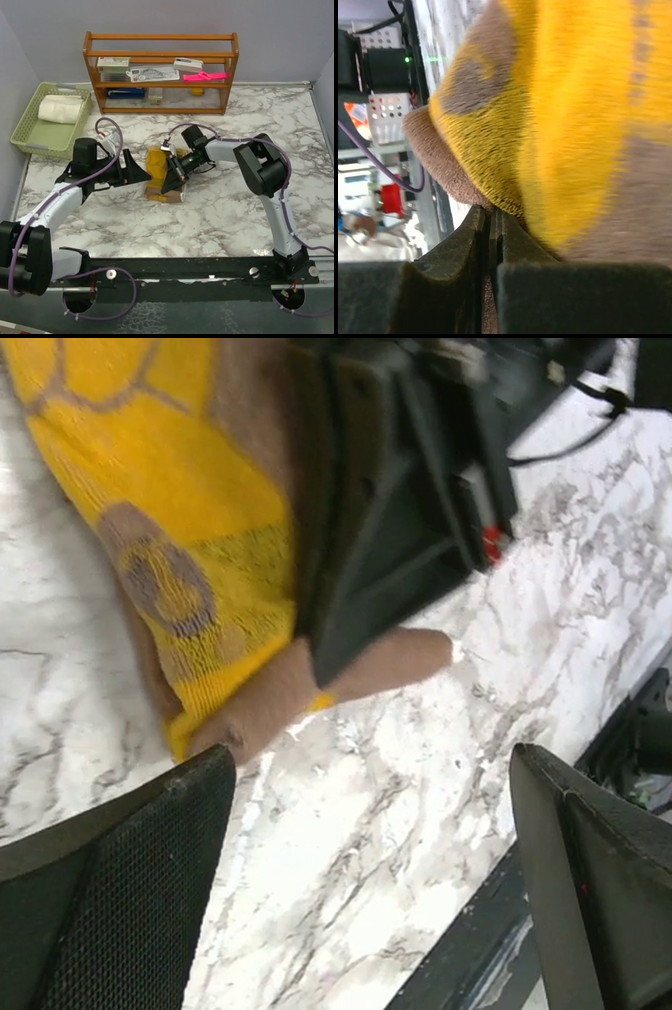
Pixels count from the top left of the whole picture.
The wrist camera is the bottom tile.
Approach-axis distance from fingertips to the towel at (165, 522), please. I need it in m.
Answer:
About 0.096 meters.
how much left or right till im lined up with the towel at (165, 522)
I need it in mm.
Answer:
73 millimeters to the left.
